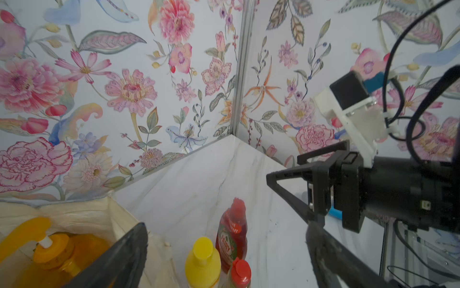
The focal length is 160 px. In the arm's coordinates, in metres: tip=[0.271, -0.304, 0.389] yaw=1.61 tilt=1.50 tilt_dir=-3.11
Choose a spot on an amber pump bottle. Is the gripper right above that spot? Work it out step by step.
Amber pump bottle: at (57, 251)
Where the gripper would land: below the picture
Gap right in the picture ≈ -0.208 m
Gap up in the picture ≈ 0.054 m
Picture right, in the arm's axes = (cos(yaw), sin(yaw)) = (cos(1.61), sin(1.61)) = (-0.039, 0.999)
Picture up, in the arm's axes = (-sin(yaw), cos(yaw)) = (-0.999, -0.039)
Move = gap right × picture right + gap up × picture up = -0.208 × (-0.039, 0.999) + 0.054 × (-0.999, -0.039) = (-0.046, -0.210) m
New position = tip + move = (0.271, -0.304) + (-0.046, -0.210) = (0.225, -0.514) m
Length of the move = √((-0.046)² + (-0.210)²) = 0.215 m
Lined up (within 0.02 m)? 0.215 ≥ 0.02, so no
